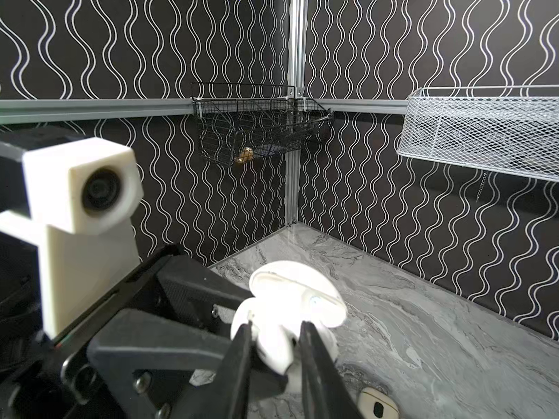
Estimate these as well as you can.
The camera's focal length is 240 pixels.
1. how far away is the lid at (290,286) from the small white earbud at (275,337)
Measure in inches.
Roughly 0.9 inches in a straight line.
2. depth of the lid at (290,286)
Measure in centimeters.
The lid at (290,286) sits about 11.2 centimeters away.
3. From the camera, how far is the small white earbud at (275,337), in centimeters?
It's 9.6 centimeters away.
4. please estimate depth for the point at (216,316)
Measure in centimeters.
15.1 centimeters from the camera.
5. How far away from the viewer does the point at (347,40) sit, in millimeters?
About 622 millimeters.
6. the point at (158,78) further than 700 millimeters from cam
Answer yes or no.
No
